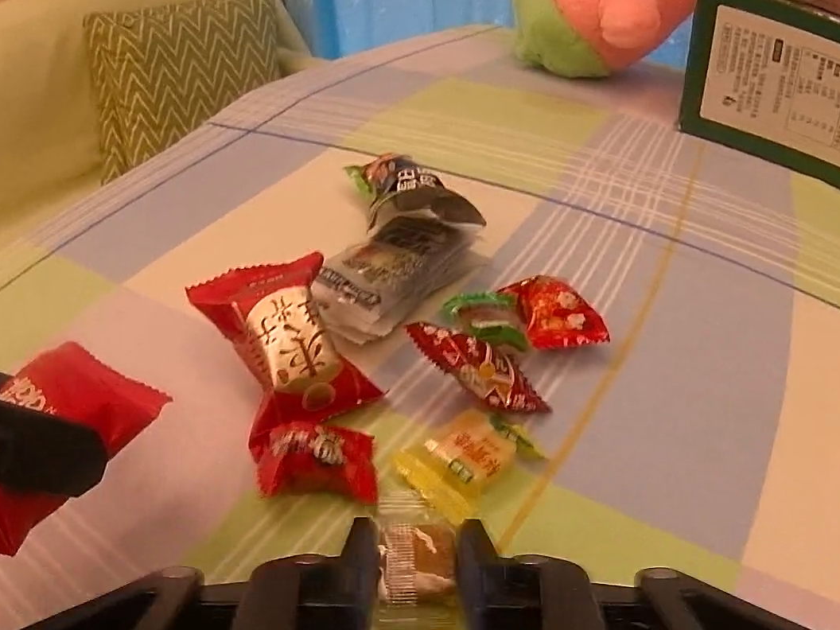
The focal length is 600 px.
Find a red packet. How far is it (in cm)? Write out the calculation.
Location: (490, 374)
Opposite edges: (423, 322), (536, 412)
Size in the image = √((536 - 423)² + (412 - 322)²) = 144 px
True size ≈ 5.0 cm
Distance from the camera = focal length × true size / size in the image = 600 × 5.0 / 144 = 20.8 cm
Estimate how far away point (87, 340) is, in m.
0.243
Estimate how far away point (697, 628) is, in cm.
6.9
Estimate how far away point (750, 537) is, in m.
0.169
